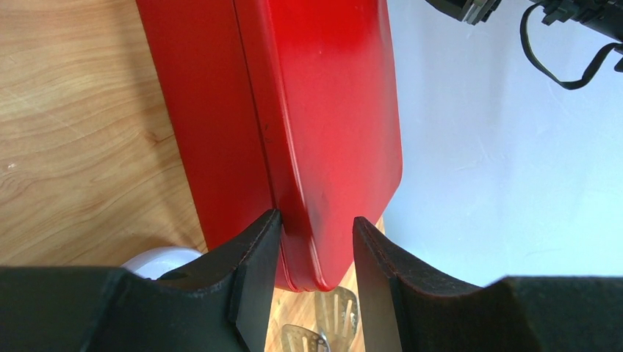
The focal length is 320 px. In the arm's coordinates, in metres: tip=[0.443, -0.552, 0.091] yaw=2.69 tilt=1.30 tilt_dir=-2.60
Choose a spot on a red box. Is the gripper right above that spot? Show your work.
Red box: at (275, 66)
Spot straight below the gripper: (315, 218)
Gap right in the image: about -0.033 m
Gap up in the image: about 0.061 m
Image right, in the arm's axes = (cos(yaw), sin(yaw)) = (cos(2.69), sin(2.69)) = (-0.900, 0.436)
Image up, in the arm's axes = (-sin(yaw), cos(yaw)) = (-0.436, -0.900)
Move = gap right * image right + gap up * image up = -0.033 * (-0.900, 0.436) + 0.061 * (-0.436, -0.900) = (0.003, -0.069) m
Target = tip + move = (0.443, -0.552) + (0.003, -0.069) = (0.446, -0.621) m
Distance to move = sqrt(0.003^2 + (-0.069)^2) = 0.069 m
Lined up (within 0.02 m)? 0.069 >= 0.02, so no
